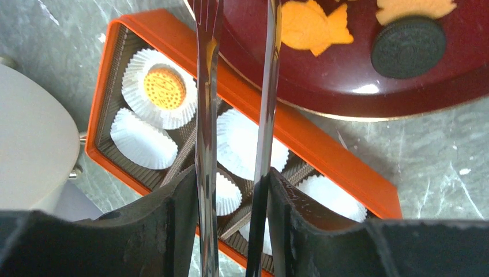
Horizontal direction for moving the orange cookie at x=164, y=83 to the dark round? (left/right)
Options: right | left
right
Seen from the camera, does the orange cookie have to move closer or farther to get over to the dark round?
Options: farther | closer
closer
